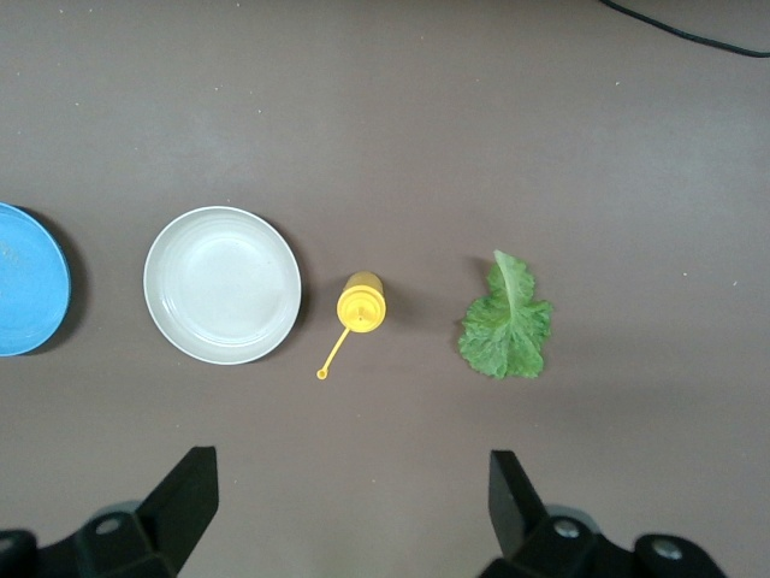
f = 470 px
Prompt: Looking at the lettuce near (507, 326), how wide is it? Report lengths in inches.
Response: ~4.2 inches

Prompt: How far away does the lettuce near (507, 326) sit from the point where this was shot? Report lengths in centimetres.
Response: ~57.7 centimetres

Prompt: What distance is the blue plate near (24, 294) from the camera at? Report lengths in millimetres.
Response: ~599 millimetres

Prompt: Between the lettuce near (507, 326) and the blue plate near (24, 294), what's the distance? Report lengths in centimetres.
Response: ~62.1 centimetres

